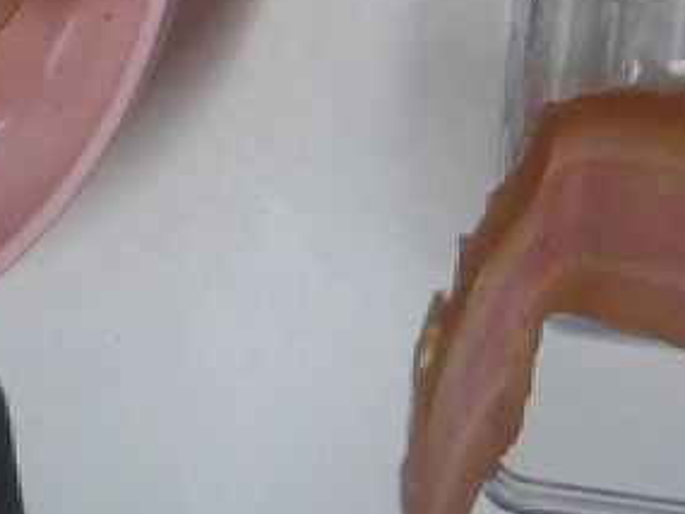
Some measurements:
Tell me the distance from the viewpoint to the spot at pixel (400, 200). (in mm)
I'd estimate 224 mm.

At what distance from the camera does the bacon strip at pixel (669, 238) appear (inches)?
That's 8.2 in.

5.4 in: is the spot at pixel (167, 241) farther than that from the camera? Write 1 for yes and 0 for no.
1

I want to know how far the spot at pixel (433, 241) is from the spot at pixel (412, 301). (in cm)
Around 1.3 cm, point to point.

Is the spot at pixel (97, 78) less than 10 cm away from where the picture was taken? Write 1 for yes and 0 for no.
0

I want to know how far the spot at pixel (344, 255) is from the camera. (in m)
Around 0.231 m.

